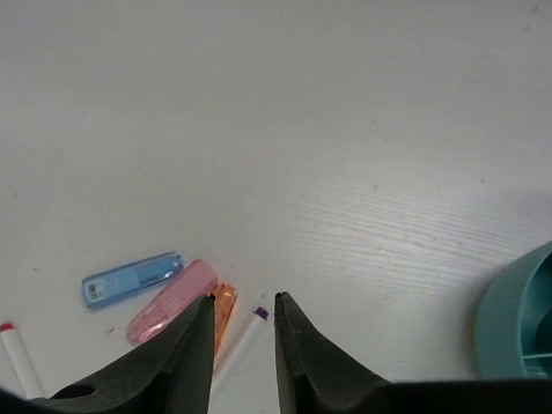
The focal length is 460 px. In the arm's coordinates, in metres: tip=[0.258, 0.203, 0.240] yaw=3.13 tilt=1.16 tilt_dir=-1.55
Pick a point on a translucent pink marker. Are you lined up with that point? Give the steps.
Translucent pink marker: at (197, 280)
Spot straight below the gripper: (278, 346)
Offset right in the image ≈ -0.063 m
Offset up in the image ≈ 0.051 m
Image right, in the arm's axes = (cos(yaw), sin(yaw)) = (cos(3.13), sin(3.13)) = (-1.000, 0.012)
Image up, in the arm's axes = (-sin(yaw), cos(yaw)) = (-0.012, -1.000)
Move = offset right × image right + offset up × image up = -0.063 × (-1.000, 0.012) + 0.051 × (-0.012, -1.000) = (0.062, -0.052) m
Goal = tip + move = (0.258, 0.203) + (0.062, -0.052) = (0.320, 0.151) m
Distance to move = √(0.062² + (-0.052)²) = 0.081 m
Lined up (within 0.02 m)? 0.081 ≥ 0.02, so no
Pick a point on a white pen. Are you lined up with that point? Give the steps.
White pen: at (230, 355)
Spot straight below the gripper: (278, 346)
Offset right in the image ≈ -0.037 m
Offset up in the image ≈ -0.006 m
Image right, in the arm's axes = (cos(yaw), sin(yaw)) = (cos(3.13), sin(3.13)) = (-1.000, 0.012)
Image up, in the arm's axes = (-sin(yaw), cos(yaw)) = (-0.012, -1.000)
Move = offset right × image right + offset up × image up = -0.037 × (-1.000, 0.012) + (-0.006) × (-0.012, -1.000) = (0.037, 0.006) m
Goal = tip + move = (0.258, 0.203) + (0.037, 0.006) = (0.295, 0.209) m
Distance to move = √(0.037² + 0.006²) = 0.037 m
Lined up (within 0.02 m)? 0.037 ≥ 0.02, so no
